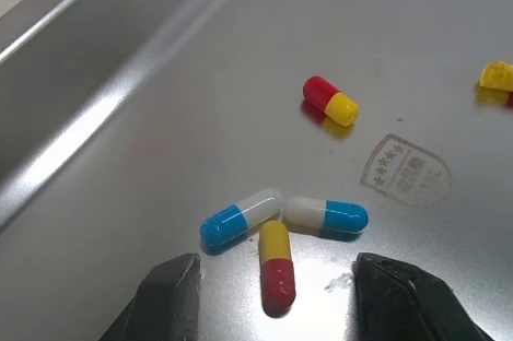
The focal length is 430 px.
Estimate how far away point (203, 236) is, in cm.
10.5
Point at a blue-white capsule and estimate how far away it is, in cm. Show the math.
Position in the image: (335, 215)
Edges: (285, 209), (367, 220)
Span in the image = √((367 - 285)² + (220 - 209)²) = 83 px
True span ≈ 2.0 cm
Distance from the camera = focal length · true span / span in the image = 430 · 2.0 / 83 = 10.4 cm
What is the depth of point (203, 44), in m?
0.140
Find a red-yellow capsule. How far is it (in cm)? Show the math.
Position in the image: (275, 242)
Edges: (272, 221), (280, 313)
Span in the image = √((280 - 272)² + (313 - 221)²) = 92 px
True span ≈ 2.2 cm
Distance from the camera = focal length · true span / span in the image = 430 · 2.2 / 92 = 10.3 cm
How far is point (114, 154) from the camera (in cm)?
12.1
